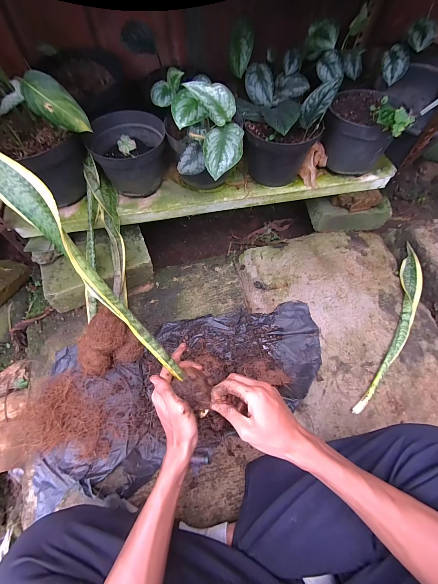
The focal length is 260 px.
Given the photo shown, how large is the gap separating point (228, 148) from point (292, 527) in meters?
0.580

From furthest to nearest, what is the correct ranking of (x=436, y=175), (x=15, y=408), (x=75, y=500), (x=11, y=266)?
(x=436, y=175), (x=11, y=266), (x=15, y=408), (x=75, y=500)

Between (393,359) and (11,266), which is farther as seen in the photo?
(11,266)

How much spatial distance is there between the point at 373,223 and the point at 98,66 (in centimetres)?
88.2

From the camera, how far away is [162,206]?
0.636 metres

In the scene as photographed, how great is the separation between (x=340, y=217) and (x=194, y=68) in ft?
2.186

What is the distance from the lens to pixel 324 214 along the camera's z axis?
759mm

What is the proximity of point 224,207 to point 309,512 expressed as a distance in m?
0.616

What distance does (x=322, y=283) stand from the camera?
728mm

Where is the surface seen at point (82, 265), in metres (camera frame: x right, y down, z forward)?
(-0.176, -0.035, 0.329)

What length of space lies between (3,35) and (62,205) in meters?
0.506

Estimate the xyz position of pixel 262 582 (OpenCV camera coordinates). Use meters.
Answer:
(0.061, 0.413, 0.370)

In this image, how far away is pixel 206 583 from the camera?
34.1 cm

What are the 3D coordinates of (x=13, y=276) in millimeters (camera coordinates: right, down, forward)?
(-551, -42, 683)

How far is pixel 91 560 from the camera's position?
309 millimetres

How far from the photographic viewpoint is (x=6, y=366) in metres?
0.679

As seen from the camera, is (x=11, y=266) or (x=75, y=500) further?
(x=11, y=266)

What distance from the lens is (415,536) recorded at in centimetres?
26.7

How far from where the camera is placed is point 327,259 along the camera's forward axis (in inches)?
30.12

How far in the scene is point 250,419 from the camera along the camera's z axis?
330mm

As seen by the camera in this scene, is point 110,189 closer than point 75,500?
No

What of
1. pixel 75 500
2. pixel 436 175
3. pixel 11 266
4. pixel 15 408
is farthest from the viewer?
pixel 436 175

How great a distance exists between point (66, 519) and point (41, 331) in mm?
439
